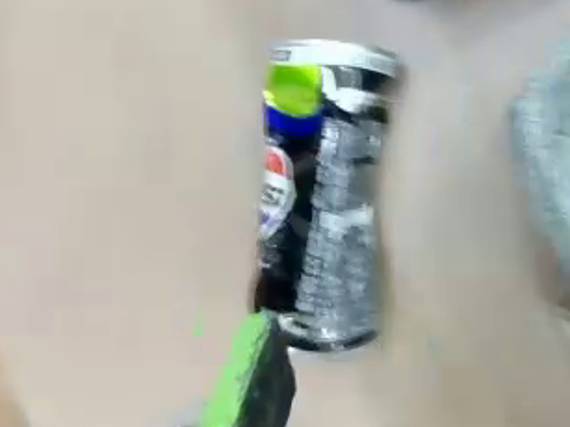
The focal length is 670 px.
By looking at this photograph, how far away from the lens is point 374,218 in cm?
29.4

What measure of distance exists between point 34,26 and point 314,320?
0.239 meters

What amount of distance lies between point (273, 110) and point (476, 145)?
93 mm

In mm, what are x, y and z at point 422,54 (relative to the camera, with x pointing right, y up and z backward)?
(63, 72, -298)

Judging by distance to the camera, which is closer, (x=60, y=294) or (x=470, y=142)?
(x=470, y=142)

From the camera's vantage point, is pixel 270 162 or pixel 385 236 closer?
pixel 270 162

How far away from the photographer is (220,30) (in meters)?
0.330

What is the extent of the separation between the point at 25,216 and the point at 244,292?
146mm

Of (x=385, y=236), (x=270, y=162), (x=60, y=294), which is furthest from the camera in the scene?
(x=60, y=294)

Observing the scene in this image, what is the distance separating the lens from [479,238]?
302mm

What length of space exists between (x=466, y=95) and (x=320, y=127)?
76 millimetres

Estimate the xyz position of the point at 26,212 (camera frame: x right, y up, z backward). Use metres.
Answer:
(-0.155, -0.002, -0.386)

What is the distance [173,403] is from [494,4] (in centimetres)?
27.1

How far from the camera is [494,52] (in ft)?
0.943

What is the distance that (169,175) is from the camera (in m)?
0.350

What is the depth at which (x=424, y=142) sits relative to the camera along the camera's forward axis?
304mm

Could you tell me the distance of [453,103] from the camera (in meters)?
0.297

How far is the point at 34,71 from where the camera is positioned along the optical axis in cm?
37.2

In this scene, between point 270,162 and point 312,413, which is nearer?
point 270,162

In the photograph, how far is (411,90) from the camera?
30.2cm

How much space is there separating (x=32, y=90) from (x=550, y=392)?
326 millimetres

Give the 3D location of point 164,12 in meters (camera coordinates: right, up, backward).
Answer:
(-0.065, 0.104, -0.338)

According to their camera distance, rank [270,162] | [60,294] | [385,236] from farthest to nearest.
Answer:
1. [60,294]
2. [385,236]
3. [270,162]
